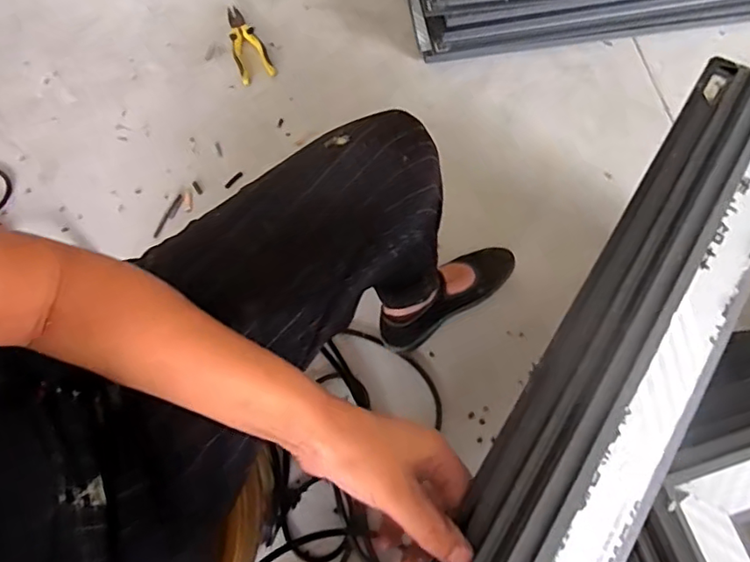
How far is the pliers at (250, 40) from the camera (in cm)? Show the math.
Edges: (229, 7), (274, 76)
Physical size across the view ~ 17.3 cm
Apparent size = sqrt((274 - 229)**2 + (76 - 7)**2) = 82 px
Focal length ~ 570 px
Distance = focal length * physical size / apparent size = 570 * 17.3 / 82 = 120.3 cm
